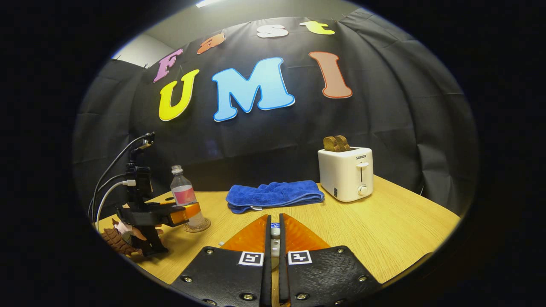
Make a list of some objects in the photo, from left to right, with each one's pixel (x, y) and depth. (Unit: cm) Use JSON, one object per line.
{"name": "yellow letter U", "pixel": [166, 112], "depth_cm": 55.9}
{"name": "clear plastic bottle", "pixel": [182, 189], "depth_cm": 26.1}
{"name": "blue towel", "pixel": [239, 199], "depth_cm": 42.5}
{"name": "blue letter M", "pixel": [266, 75], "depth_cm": 53.6}
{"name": "white toaster", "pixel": [347, 176], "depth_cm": 32.5}

